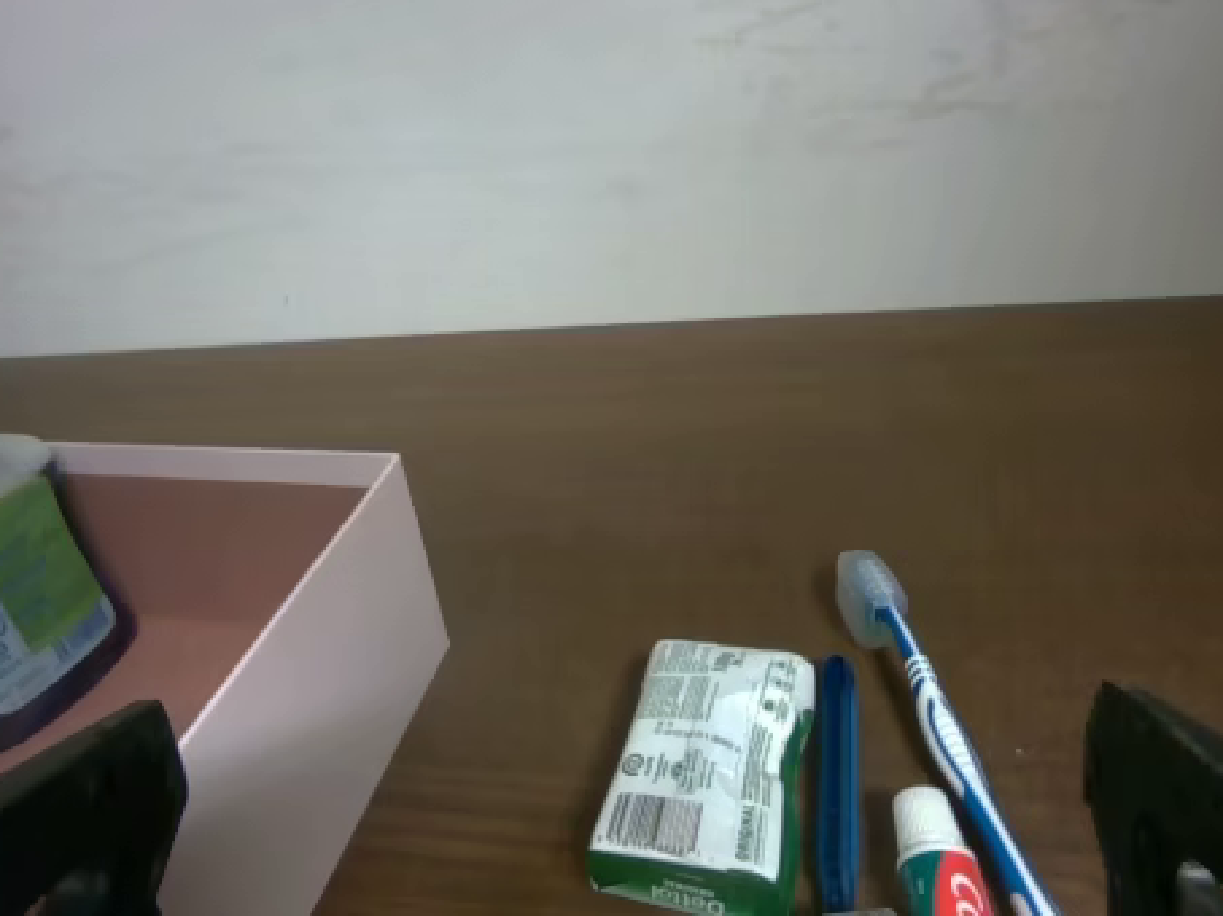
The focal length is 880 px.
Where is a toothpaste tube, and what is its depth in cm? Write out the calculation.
Pixel: (938, 863)
Edges: (897, 869), (966, 846)
Size in pixels = √((966 − 897)² + (869 − 846)²) = 73 px
Real size ≈ 1.9 cm
Depth = focal length × real size ÷ size in pixels = 880 × 1.9 ÷ 73 = 22.9 cm
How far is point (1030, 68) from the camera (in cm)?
51.7
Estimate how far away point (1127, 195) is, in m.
0.546
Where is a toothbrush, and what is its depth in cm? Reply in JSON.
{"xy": [871, 596], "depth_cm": 32.5}
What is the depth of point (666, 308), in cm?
62.4
